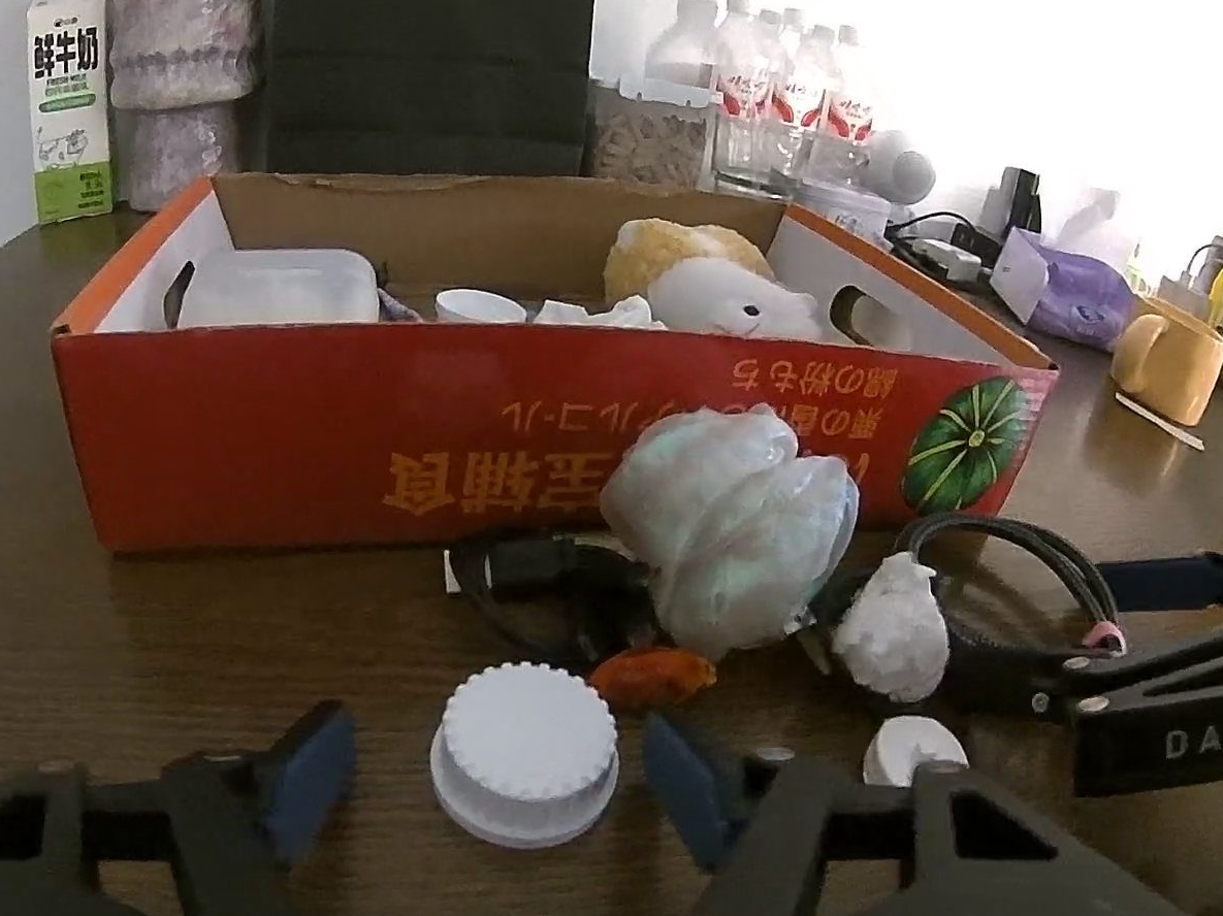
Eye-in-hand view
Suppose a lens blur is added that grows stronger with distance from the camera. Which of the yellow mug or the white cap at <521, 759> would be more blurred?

The yellow mug.

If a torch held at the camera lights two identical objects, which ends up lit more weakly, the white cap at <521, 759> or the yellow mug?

The yellow mug.

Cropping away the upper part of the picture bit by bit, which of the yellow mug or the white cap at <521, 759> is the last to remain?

The white cap.

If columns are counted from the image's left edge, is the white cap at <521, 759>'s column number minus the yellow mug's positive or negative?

Negative.

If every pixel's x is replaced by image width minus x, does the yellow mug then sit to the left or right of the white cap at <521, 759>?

Left.

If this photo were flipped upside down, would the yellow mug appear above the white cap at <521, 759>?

No.

